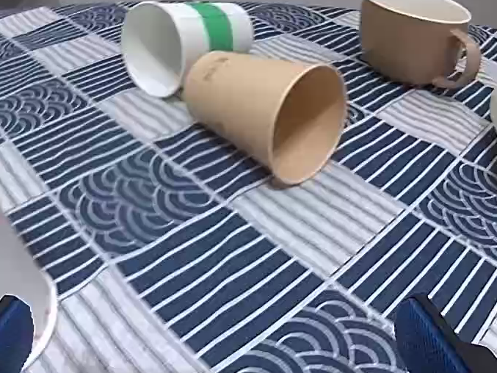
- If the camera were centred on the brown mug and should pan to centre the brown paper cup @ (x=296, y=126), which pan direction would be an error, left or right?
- right
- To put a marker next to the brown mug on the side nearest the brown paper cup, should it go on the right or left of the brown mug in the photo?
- left
